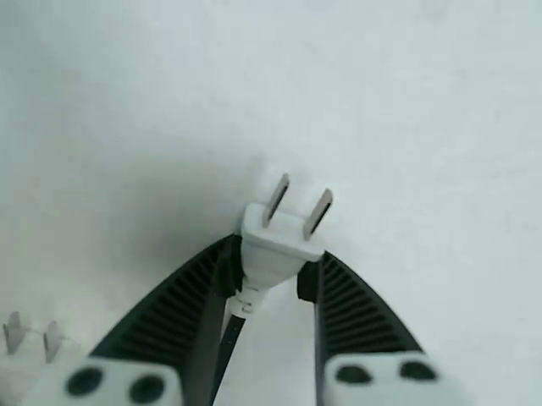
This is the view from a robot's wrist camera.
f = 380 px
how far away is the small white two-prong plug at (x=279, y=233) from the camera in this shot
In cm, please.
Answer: 11.6
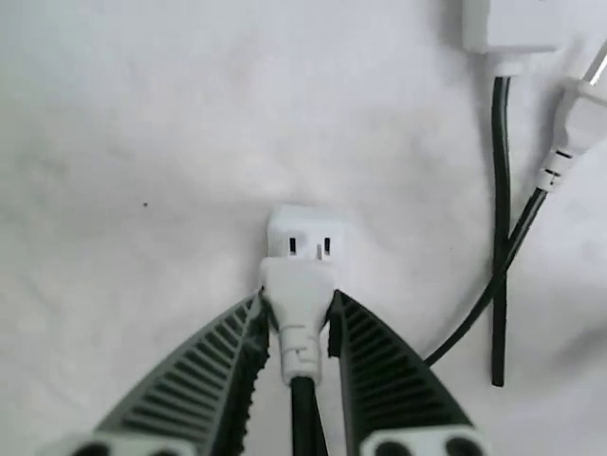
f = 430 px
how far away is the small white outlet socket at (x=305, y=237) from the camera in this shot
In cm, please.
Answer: 15.5
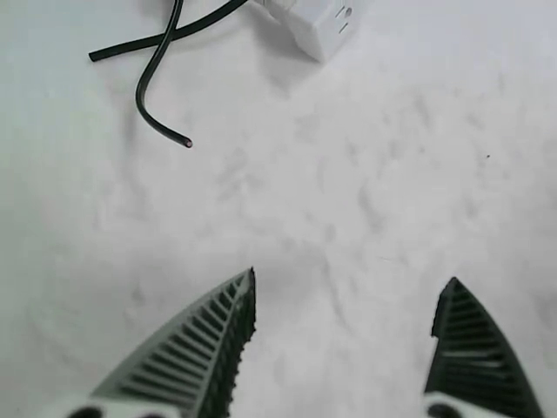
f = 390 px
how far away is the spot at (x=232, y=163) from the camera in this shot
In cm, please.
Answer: 19.0
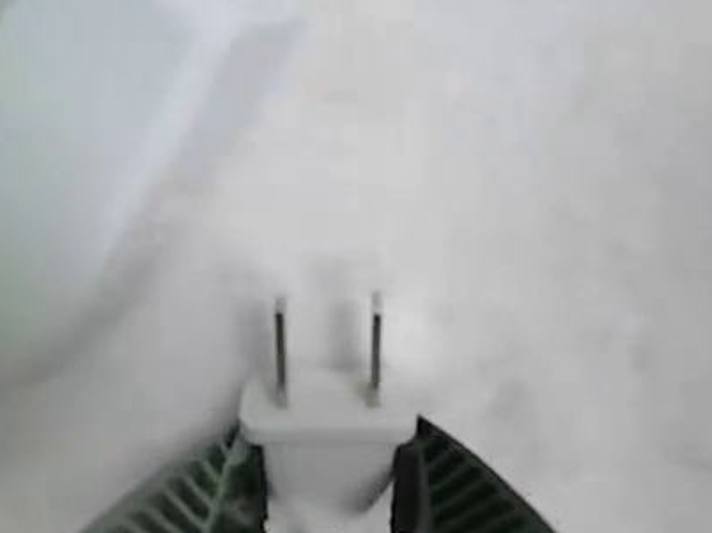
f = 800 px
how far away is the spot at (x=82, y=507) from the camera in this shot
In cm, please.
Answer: 12.5
